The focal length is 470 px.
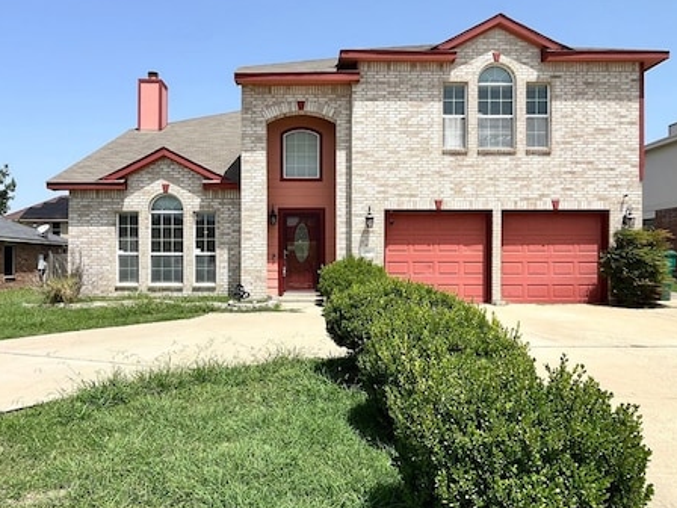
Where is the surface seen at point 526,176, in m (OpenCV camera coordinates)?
(5.09, -2.12, 13.22)

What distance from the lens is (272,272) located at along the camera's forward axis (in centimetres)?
1373

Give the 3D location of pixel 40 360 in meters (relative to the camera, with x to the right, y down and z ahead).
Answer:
(-4.03, 1.44, 6.12)

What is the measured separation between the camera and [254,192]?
13.1 meters

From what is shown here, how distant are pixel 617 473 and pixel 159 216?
47.8ft

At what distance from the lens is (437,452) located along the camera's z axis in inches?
82.0

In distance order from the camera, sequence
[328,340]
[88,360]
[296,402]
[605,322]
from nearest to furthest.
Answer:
[296,402] → [88,360] → [328,340] → [605,322]

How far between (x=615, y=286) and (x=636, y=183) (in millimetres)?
2887

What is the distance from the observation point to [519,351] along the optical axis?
308cm

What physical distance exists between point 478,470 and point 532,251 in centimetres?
1247

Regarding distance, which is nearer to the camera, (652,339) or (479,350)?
(479,350)

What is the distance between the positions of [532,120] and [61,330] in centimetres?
1264

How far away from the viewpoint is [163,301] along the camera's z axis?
12742 millimetres

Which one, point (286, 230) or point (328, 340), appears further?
point (286, 230)

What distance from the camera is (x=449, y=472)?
2.05 metres

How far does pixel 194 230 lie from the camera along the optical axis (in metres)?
14.6

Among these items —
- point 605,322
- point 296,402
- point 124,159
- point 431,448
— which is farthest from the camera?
point 124,159

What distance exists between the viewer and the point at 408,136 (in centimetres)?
1302

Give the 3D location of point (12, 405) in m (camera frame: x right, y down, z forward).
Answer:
(-3.15, 1.47, 4.36)

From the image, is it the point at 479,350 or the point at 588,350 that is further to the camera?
the point at 588,350

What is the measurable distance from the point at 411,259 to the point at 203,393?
9.23m

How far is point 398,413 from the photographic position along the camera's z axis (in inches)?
98.3

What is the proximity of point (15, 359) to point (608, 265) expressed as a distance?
13.4 m
